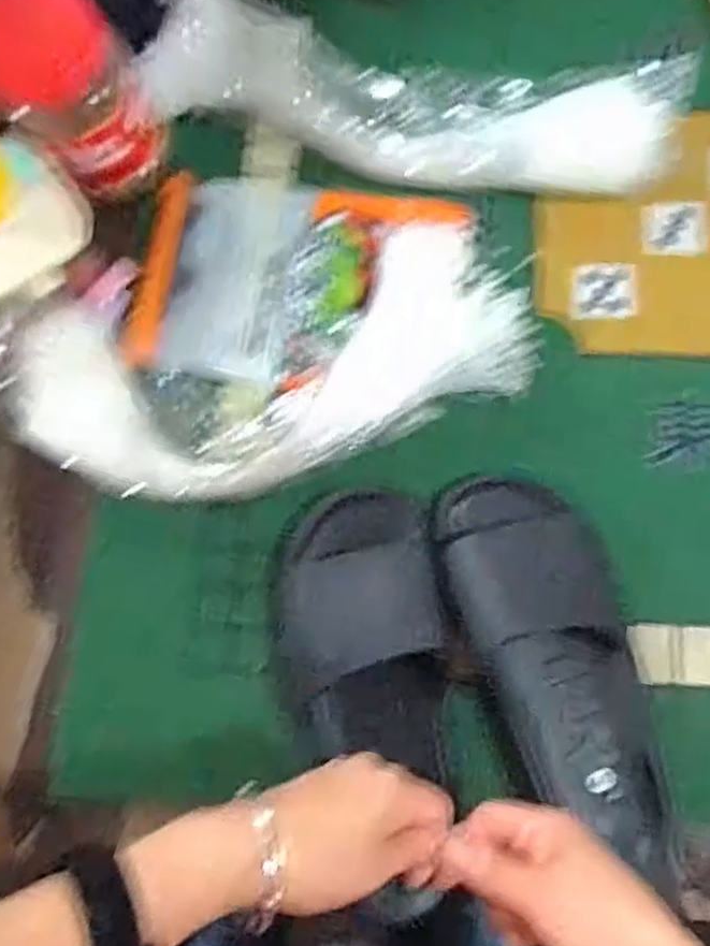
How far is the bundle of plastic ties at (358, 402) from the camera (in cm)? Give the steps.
Edges: (15, 433), (530, 315)
Real span: about 38.3 cm
Apparent span = sqrt((530 - 15)^2 + (433 - 315)^2) = 528 px
Focal length: about 770 px
Distance = focal length * real span / apparent span = 770 * 38.3 / 528 = 55.9 cm
